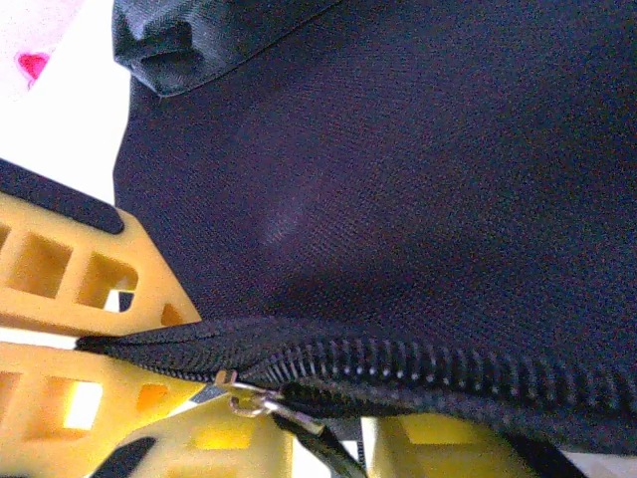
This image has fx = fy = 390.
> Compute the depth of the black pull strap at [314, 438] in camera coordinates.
About 2.9 in
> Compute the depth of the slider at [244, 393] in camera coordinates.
About 2.8 in
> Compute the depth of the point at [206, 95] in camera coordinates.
About 7.5 in
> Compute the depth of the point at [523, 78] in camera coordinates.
About 4.7 in
